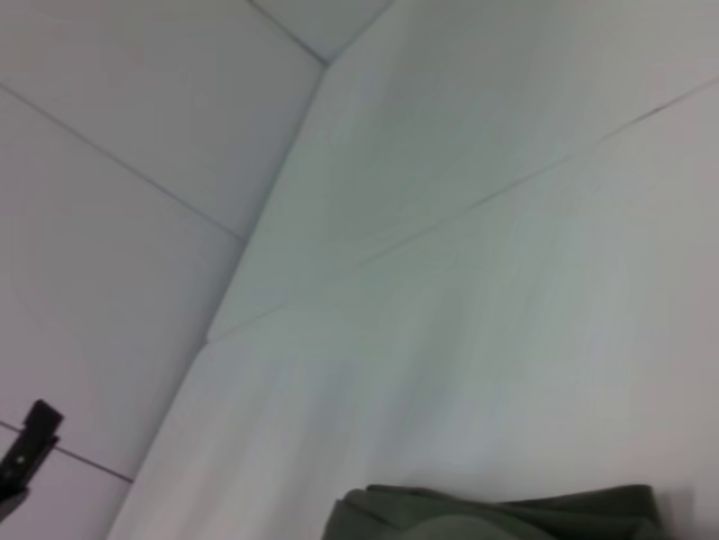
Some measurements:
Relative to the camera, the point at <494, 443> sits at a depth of 15 inches.
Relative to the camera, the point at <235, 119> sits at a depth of 45 inches.
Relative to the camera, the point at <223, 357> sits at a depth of 34 inches.
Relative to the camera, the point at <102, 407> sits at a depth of 36 inches.
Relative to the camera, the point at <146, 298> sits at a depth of 39 inches.
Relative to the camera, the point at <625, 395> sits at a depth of 13 inches.
